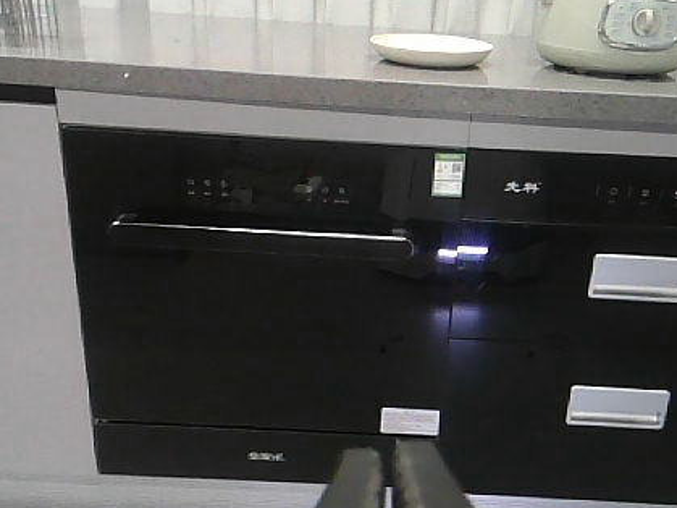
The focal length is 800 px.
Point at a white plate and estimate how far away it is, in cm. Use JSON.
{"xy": [403, 47], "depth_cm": 131.2}
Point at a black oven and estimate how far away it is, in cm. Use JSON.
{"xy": [597, 324], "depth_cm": 126.9}
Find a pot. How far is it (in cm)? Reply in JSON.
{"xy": [600, 25], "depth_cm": 116.9}
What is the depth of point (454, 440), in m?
1.367
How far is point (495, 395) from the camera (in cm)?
132.8
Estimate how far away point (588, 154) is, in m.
1.151
